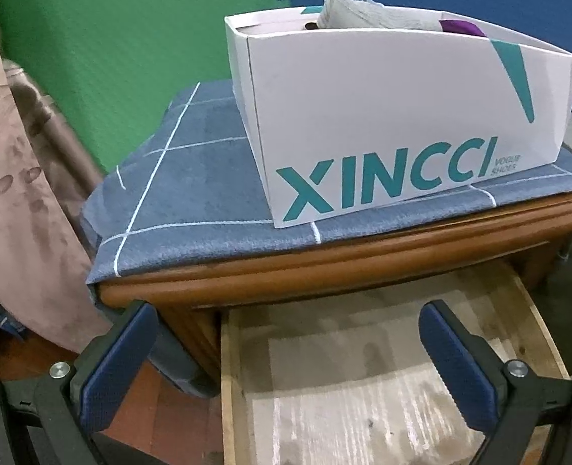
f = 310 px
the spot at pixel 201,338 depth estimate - 29 centimeters
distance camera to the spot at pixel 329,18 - 15 centimeters
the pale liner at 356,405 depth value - 30 centimeters
